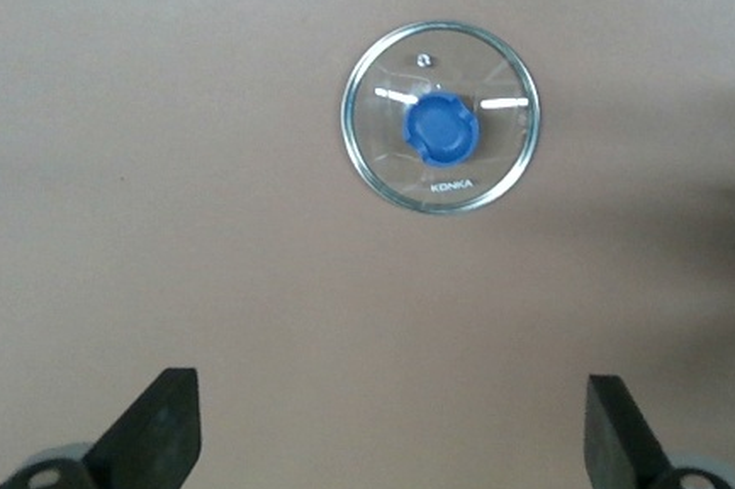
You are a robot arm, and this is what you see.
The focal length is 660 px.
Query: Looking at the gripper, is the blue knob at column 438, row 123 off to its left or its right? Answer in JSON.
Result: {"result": "right"}
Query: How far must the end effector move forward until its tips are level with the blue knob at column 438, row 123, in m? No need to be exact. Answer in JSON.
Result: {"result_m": 0.36}
